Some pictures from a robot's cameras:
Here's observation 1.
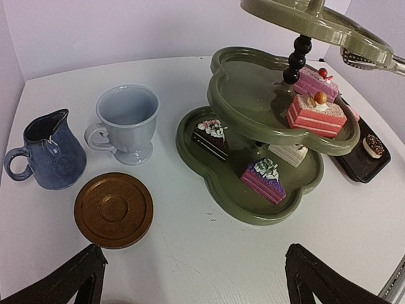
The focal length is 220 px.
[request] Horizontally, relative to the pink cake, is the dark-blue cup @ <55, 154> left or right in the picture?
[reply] Left.
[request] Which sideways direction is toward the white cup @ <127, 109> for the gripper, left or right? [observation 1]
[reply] Left.
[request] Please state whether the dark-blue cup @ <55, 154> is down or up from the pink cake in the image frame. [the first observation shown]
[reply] Down.
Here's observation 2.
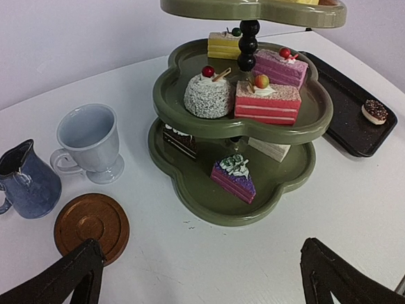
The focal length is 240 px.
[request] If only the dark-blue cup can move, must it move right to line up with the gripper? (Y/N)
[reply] Y.
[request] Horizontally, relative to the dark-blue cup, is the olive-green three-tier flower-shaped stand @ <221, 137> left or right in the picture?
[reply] Right.
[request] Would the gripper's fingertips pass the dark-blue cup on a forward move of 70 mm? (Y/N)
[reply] N.
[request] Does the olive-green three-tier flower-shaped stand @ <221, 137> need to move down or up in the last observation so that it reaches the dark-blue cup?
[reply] Down.
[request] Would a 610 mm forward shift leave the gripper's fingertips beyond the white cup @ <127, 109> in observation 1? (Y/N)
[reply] Y.
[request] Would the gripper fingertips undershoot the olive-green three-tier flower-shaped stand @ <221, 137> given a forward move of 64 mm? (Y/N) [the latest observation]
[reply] Y.
